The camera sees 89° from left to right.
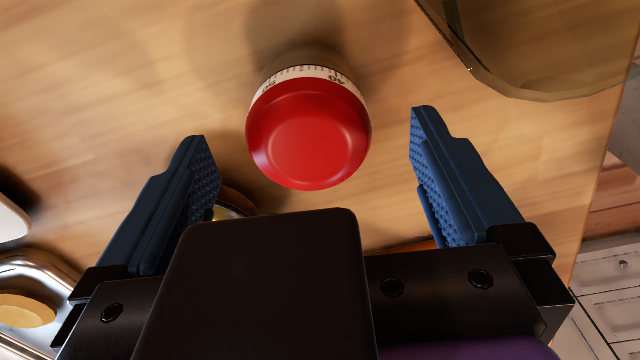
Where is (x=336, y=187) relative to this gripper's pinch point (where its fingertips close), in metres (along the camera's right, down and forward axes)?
(0.018, 0.022, 0.091)

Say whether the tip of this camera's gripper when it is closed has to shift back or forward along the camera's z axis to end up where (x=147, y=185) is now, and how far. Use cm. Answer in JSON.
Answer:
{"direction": "back", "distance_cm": 3.3}

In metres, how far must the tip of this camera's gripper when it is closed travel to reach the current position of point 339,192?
0.10

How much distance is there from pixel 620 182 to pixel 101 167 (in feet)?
6.29

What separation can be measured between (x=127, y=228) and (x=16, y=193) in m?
0.22

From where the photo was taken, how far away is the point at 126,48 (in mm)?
181

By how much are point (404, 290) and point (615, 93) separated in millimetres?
230

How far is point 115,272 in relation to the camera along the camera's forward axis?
91mm

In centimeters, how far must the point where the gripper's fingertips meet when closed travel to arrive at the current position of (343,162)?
1.8

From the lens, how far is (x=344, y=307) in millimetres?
42

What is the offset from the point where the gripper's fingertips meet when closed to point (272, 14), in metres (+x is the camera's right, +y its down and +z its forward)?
(-0.020, -0.071, 0.015)

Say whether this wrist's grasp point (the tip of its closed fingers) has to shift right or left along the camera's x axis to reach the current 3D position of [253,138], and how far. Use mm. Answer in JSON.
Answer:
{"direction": "left", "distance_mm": 26}

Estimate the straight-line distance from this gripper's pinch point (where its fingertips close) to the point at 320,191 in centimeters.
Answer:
9.7

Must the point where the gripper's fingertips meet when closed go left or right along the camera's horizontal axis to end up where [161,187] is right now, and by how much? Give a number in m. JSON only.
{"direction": "left", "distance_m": 0.054}

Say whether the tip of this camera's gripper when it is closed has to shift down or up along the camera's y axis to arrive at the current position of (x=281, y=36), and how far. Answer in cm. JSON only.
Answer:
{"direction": "up", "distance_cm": 6.2}

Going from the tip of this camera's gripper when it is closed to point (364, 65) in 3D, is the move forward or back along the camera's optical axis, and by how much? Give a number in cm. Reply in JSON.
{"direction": "forward", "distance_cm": 3.3}

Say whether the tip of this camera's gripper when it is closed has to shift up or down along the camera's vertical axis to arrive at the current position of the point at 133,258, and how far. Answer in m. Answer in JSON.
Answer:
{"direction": "down", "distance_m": 0.040}

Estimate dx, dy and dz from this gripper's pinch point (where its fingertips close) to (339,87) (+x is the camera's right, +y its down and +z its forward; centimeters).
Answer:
(1.4, -2.4, -1.4)

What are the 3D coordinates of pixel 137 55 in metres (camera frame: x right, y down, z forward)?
(-0.103, -0.070, 0.184)

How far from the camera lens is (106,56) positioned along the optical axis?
0.603ft
